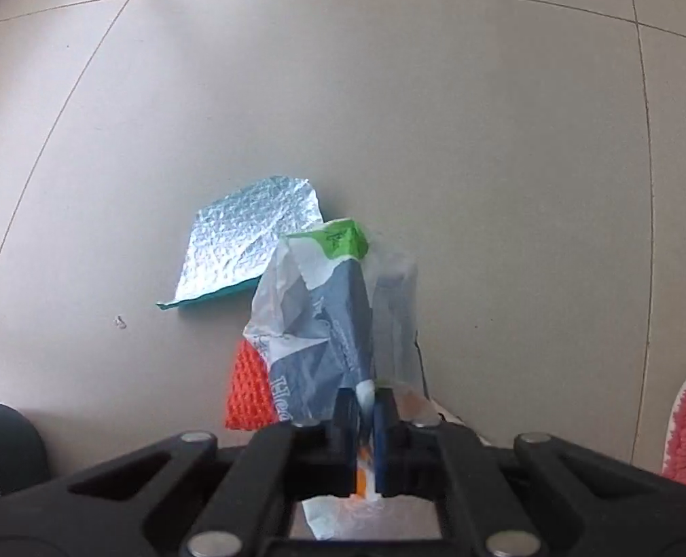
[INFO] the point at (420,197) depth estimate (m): 0.380
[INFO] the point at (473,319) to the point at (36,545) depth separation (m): 0.291
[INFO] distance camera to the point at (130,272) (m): 0.409
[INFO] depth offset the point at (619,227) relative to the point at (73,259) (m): -0.086
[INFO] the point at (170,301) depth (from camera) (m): 0.378
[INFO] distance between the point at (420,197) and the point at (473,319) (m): 0.102
